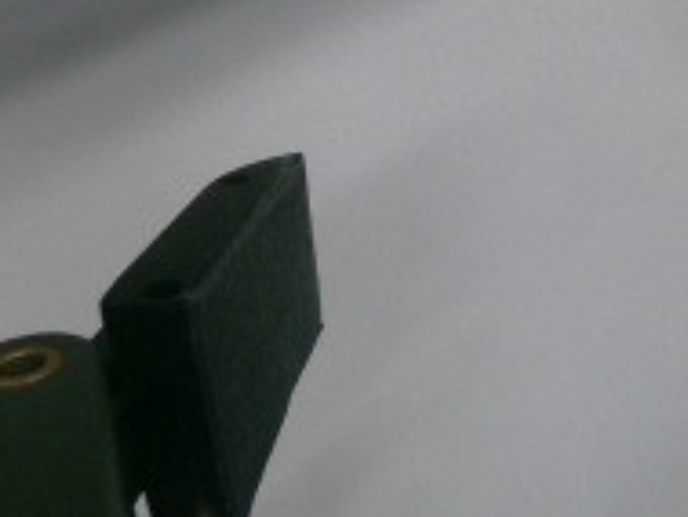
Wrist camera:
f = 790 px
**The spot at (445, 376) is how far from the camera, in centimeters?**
18.5

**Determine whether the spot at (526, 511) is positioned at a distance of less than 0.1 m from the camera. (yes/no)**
no

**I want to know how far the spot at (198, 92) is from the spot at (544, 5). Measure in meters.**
0.108

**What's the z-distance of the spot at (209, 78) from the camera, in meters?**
0.209

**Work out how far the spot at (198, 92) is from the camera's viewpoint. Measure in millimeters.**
207

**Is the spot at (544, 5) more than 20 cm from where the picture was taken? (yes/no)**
yes

